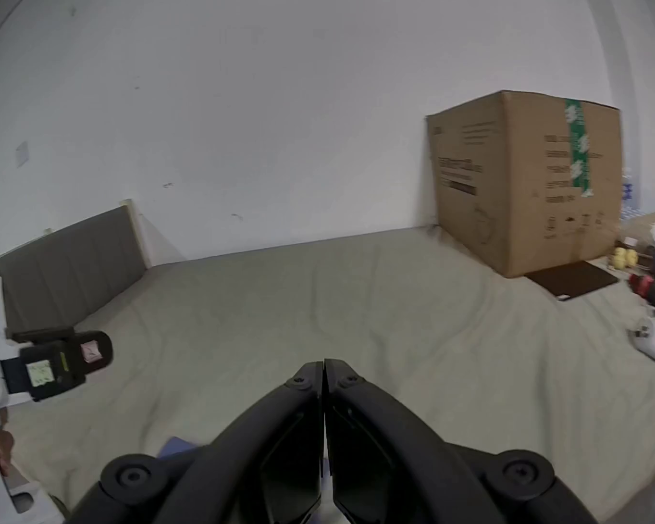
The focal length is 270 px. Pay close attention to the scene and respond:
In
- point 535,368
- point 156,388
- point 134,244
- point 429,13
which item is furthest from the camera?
point 134,244

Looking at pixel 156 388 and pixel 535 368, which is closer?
pixel 535 368

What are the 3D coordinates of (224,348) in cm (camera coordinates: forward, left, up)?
(56.7, 22.9, -19.6)

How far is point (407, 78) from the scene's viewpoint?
0.970 meters

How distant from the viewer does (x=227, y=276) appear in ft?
3.194

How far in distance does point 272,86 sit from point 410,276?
3.109 feet

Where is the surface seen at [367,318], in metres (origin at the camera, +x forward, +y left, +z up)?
(0.605, -0.090, -0.128)

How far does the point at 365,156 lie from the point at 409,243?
0.421 m

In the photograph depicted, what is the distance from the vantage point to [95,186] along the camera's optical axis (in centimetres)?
113.5

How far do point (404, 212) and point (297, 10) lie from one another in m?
1.052

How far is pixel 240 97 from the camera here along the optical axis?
1.007 m

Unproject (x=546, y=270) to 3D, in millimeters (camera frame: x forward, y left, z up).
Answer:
(628, -635, -35)

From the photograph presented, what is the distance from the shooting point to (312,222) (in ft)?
3.997

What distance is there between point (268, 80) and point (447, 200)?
0.911 m

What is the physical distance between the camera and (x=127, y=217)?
112.8 cm

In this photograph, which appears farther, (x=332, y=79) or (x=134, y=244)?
(x=134, y=244)

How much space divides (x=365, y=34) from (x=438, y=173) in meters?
0.692

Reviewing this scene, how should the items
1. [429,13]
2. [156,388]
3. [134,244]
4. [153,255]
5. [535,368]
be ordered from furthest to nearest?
[153,255]
[134,244]
[429,13]
[156,388]
[535,368]

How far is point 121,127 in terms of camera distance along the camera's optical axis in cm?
102.6

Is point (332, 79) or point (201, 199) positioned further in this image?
point (201, 199)

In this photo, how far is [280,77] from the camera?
975 millimetres

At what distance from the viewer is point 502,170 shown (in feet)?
1.926

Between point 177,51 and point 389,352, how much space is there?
147.3 cm
